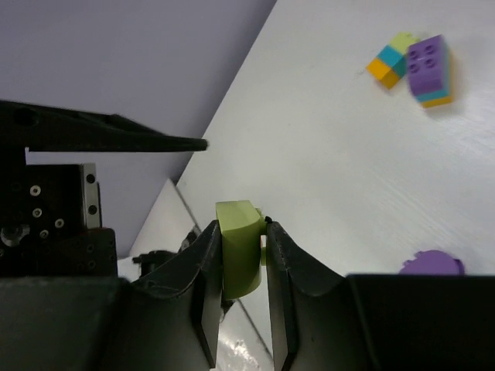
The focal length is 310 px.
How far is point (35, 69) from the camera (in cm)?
53.7
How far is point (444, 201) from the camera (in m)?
0.336
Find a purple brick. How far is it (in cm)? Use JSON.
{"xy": [427, 66], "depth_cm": 31.9}
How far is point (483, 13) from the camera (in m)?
0.344
